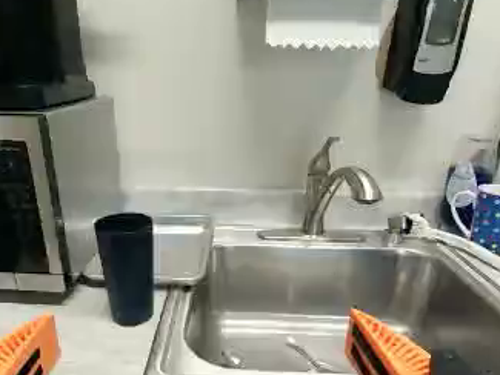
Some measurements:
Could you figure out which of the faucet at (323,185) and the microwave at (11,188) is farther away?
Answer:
the faucet
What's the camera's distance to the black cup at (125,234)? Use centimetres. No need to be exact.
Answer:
54 centimetres
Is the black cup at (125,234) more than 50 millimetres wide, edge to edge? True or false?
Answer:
true
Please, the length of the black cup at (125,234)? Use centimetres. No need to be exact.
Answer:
18 centimetres
